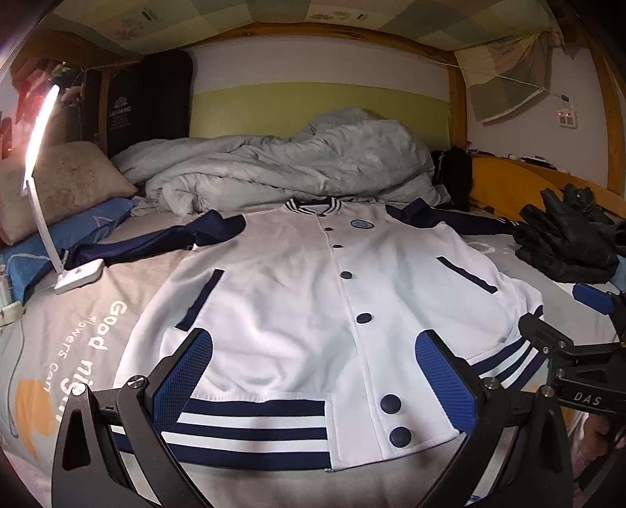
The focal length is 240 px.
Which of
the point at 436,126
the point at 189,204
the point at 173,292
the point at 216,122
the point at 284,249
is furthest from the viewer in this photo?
the point at 436,126

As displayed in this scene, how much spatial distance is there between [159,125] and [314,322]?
1170 millimetres

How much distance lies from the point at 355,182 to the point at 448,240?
41.3 centimetres

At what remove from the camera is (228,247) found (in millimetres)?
471

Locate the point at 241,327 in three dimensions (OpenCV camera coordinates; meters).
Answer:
(-0.078, 0.074, 0.251)

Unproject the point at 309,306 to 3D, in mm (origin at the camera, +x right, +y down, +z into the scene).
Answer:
(-2, 55, 292)

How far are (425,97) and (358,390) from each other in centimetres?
144.8

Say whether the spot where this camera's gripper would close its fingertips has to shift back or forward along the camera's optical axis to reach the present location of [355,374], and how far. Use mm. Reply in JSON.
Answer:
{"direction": "forward", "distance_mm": 55}

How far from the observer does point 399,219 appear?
0.622 metres

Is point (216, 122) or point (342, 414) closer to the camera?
point (342, 414)

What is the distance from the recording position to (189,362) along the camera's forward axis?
85 millimetres

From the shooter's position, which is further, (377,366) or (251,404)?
(377,366)

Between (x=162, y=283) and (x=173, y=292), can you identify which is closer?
(x=173, y=292)

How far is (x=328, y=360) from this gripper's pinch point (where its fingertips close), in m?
0.087

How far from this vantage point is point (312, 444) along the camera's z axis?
134 millimetres

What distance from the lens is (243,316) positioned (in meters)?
0.267

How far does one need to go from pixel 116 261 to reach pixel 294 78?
1071 mm

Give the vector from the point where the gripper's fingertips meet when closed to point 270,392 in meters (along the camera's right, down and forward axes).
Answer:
(-0.032, 0.069, 0.038)

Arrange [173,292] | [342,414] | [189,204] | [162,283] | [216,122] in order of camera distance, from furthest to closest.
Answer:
[216,122] → [189,204] → [162,283] → [173,292] → [342,414]

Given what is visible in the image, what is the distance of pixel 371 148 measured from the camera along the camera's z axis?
755 mm

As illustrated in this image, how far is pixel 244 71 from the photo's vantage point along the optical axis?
853mm

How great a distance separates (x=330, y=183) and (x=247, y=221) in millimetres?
294

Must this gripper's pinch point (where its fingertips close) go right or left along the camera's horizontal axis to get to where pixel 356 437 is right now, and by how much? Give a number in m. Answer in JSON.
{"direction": "right", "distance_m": 0.033}

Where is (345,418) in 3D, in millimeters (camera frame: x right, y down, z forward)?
(26, 119, 152)

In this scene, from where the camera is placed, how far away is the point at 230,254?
43.8 centimetres

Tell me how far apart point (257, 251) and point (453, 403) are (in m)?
0.426

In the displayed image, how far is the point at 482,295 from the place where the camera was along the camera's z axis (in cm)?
26.4
